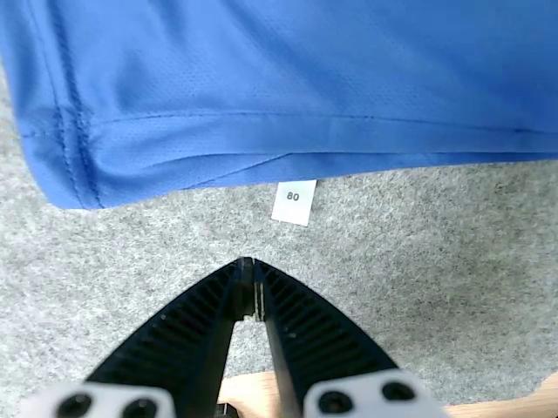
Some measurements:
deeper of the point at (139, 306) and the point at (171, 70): point at (139, 306)
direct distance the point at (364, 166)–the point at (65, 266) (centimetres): 13.4
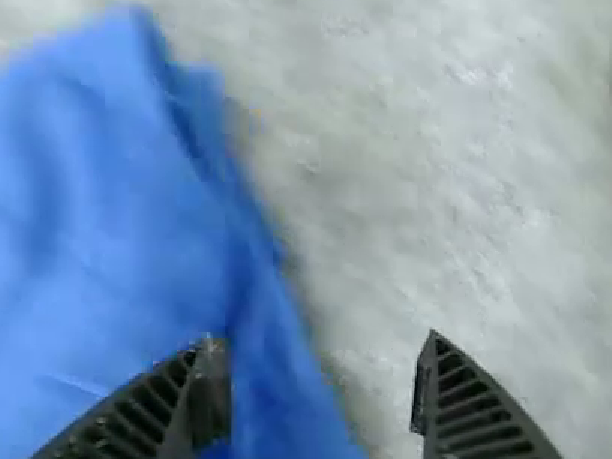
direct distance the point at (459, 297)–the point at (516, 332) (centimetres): 2.2
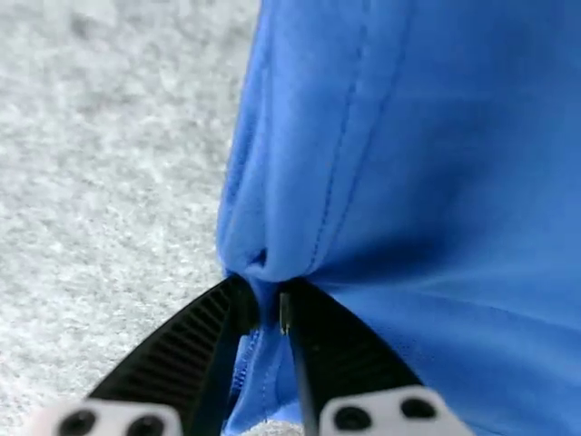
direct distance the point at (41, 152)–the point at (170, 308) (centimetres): 5.4
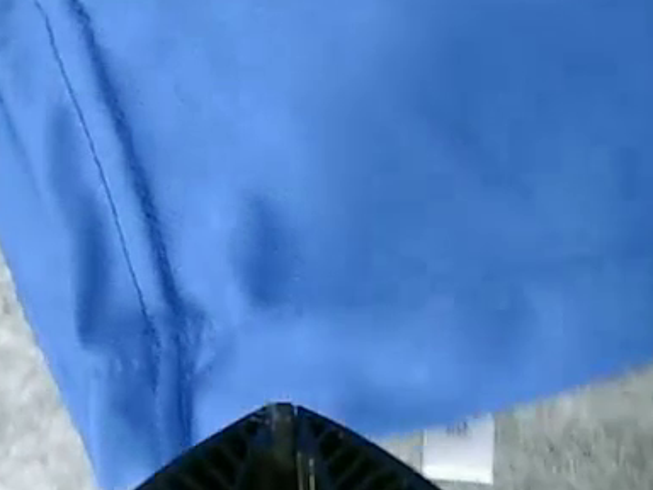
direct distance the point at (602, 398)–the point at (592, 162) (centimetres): 5.0
